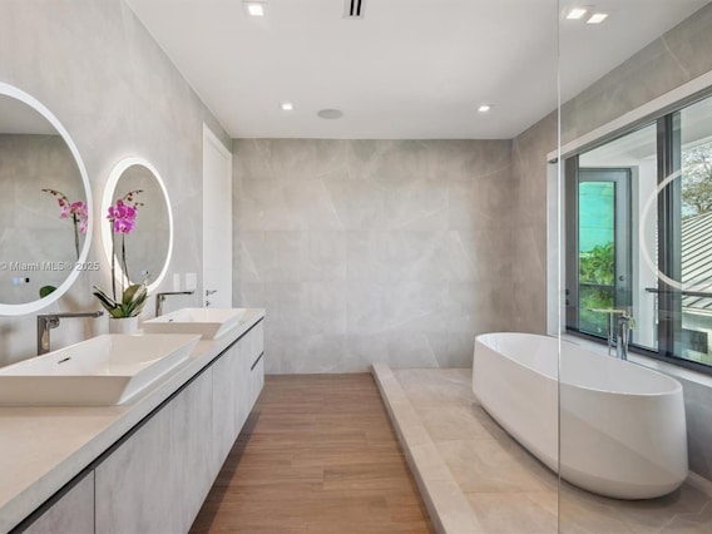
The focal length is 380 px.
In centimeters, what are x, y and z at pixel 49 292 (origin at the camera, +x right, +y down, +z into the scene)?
(-120, 10, 141)

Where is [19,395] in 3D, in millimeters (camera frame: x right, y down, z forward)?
(-908, 346, 971)

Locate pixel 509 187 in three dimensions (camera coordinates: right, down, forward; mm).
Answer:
(1724, -899, 4317)

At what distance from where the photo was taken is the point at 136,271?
6.66 feet

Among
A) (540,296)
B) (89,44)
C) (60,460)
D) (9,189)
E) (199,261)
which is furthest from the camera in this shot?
(540,296)

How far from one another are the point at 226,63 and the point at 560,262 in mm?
2490

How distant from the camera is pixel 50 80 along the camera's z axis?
4.67 ft

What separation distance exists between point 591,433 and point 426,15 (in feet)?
7.51

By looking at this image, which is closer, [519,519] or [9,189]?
[9,189]

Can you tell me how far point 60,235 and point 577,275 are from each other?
2262 millimetres

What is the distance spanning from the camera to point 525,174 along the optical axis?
4018 mm

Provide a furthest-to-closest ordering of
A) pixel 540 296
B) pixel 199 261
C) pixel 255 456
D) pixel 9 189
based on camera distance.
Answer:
pixel 540 296
pixel 199 261
pixel 255 456
pixel 9 189

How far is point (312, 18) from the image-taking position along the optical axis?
2108 mm

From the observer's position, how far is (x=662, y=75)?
148cm

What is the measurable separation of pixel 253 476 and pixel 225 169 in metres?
2.93

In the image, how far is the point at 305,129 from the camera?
385 cm

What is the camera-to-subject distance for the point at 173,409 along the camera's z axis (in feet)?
4.12

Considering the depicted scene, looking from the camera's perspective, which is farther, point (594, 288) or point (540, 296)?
point (540, 296)

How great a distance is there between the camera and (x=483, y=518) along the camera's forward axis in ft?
5.93

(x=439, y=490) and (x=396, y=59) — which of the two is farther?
(x=396, y=59)

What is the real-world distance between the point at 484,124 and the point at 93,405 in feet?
13.0

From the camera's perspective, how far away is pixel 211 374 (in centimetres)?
167

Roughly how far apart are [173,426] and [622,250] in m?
1.82
